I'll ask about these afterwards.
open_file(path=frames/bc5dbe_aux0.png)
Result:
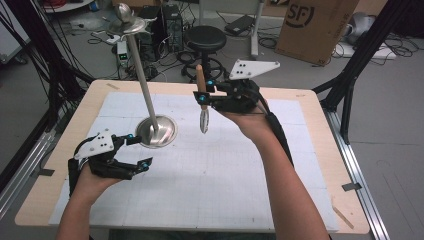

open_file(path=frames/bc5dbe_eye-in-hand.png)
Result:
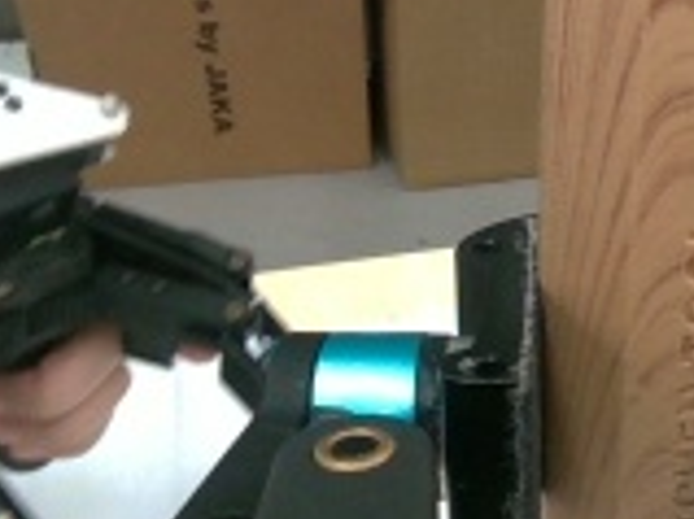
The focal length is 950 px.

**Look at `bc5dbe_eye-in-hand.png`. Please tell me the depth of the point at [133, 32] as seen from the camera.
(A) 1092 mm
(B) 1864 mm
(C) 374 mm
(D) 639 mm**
B

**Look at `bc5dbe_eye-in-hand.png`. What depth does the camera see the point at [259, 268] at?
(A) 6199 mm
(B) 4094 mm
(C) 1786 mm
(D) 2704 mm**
C

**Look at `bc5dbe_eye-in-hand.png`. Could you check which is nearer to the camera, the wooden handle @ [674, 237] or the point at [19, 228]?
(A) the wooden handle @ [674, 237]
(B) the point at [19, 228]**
A

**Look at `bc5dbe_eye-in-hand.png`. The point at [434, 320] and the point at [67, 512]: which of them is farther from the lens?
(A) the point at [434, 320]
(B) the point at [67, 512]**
A

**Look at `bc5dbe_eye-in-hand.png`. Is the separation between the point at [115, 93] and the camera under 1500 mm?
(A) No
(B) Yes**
A

